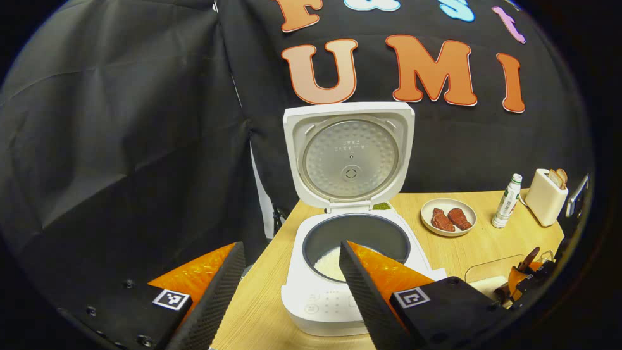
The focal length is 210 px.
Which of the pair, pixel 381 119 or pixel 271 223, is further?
pixel 271 223

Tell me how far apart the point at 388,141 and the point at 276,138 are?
0.735 m

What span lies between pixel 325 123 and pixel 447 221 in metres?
0.514

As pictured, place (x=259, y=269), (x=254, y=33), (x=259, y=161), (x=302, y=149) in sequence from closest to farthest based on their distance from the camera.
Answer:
(x=302, y=149)
(x=259, y=269)
(x=254, y=33)
(x=259, y=161)

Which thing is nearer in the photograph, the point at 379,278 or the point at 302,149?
the point at 379,278

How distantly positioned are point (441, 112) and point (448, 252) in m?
0.537

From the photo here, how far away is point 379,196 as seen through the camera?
42.6cm

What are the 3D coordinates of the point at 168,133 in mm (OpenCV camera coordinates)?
(-467, -154, 534)

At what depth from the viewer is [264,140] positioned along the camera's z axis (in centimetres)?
100.1

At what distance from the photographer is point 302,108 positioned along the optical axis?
1.107ft

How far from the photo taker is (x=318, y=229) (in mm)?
413

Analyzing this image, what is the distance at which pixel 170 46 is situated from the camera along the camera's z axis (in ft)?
1.497

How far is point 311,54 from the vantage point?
695mm

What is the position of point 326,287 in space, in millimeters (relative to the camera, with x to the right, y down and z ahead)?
(26, 185, 253)

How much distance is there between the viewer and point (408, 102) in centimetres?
63.7

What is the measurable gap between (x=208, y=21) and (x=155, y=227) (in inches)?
40.90

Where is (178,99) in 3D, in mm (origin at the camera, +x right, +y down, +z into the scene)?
(-460, -299, 551)

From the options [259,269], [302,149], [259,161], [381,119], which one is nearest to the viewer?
[381,119]

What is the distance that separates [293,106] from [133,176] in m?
0.734

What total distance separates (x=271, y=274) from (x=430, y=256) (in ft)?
1.402

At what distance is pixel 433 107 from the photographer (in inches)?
23.92

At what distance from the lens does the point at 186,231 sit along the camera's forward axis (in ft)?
2.107

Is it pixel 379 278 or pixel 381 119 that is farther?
pixel 381 119
